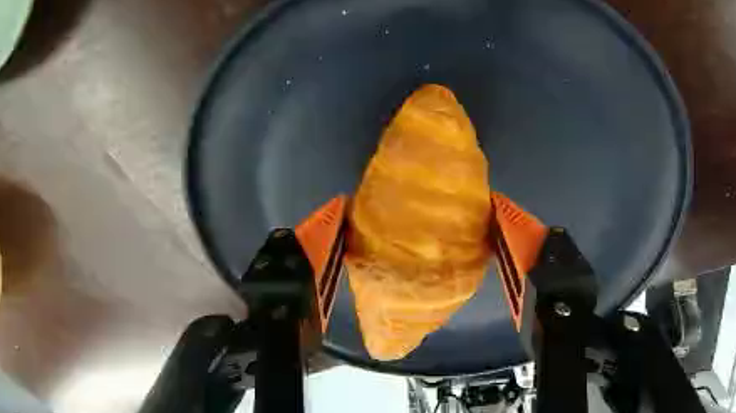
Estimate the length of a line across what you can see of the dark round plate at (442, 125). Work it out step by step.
Real size ≈ 22.6 cm
Endpoints: (199, 108), (687, 144)
Apparent size = √((687 - 199)² + (144 - 108)²) = 489 px
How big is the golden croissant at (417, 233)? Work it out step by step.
Real size ≈ 12.0 cm
Endpoints: (413, 348), (424, 86)
Apparent size = √((424 - 413)² + (348 - 86)²) = 262 px
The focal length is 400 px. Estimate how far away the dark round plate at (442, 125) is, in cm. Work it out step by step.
Distance from the camera = focal length · real size / apparent size = 400 · 22.6 / 489 = 18.5 cm
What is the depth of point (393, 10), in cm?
16.3
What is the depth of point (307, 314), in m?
0.130
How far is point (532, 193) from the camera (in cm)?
20.7
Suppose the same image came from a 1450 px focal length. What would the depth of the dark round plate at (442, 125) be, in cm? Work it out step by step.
Distance from the camera = focal length · real size / apparent size = 1450 · 22.6 / 489 = 67.0 cm
